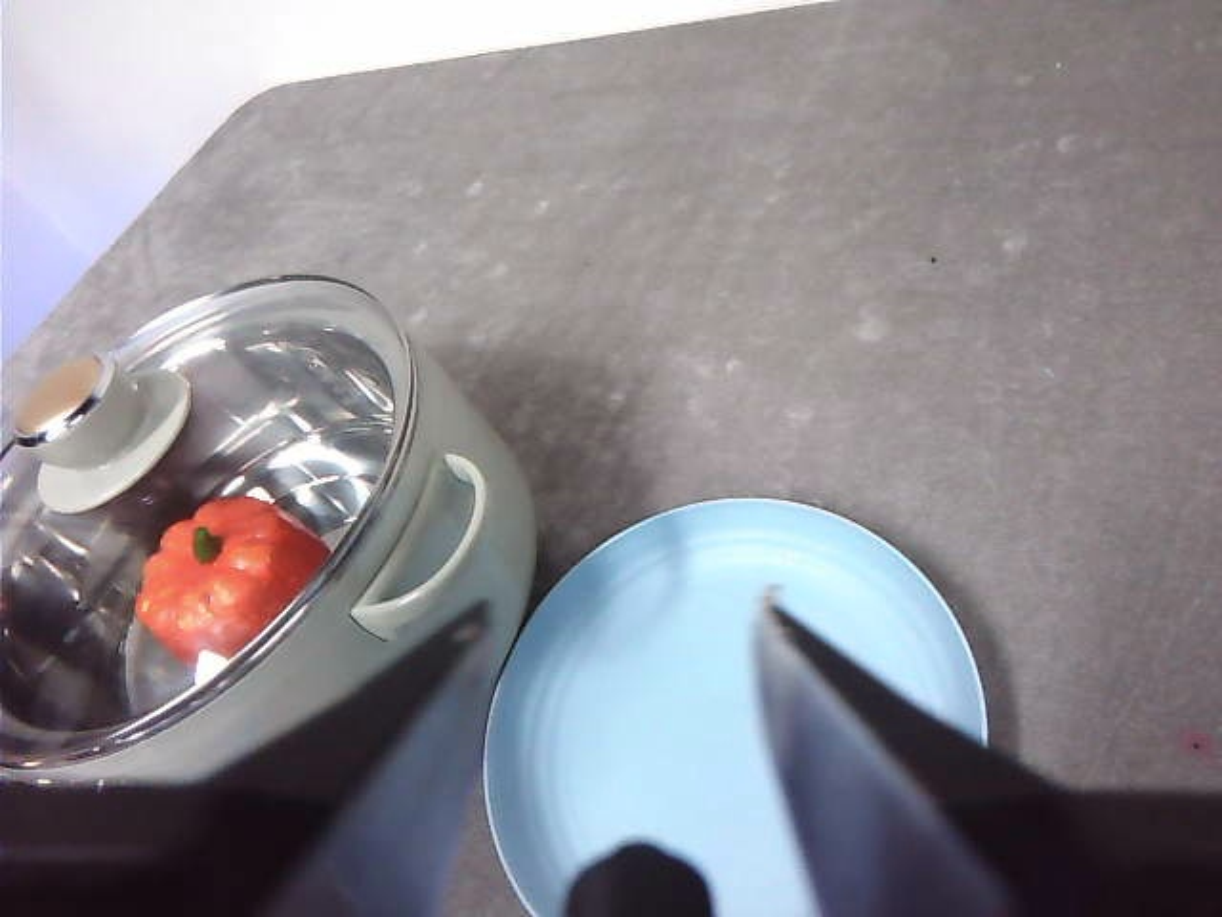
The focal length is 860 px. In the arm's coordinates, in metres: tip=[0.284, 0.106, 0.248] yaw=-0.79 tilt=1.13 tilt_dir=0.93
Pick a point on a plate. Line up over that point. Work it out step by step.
Plate: pixel (736, 709)
Spot straight below the gripper: below the image
Error right in the image: about -0.021 m
Error up in the image: about 0.094 m
Image right, in the arm's axes = (cos(yaw), sin(yaw)) = (cos(-0.79), sin(-0.79)) = (0.704, -0.710)
Image up, in the arm's axes = (-sin(yaw), cos(yaw)) = (0.710, 0.704)
Move = error right * image right + error up * image up = -0.021 * (0.704, -0.710) + 0.094 * (0.710, 0.704) = (0.052, 0.081) m
New position = tip + move = (0.284, 0.106) + (0.052, 0.081) = (0.336, 0.187) m
Distance to move = sqrt(0.052^2 + 0.081^2) = 0.096 m
Already lined up (within 0.02 m)? 0.096 >= 0.02, so no
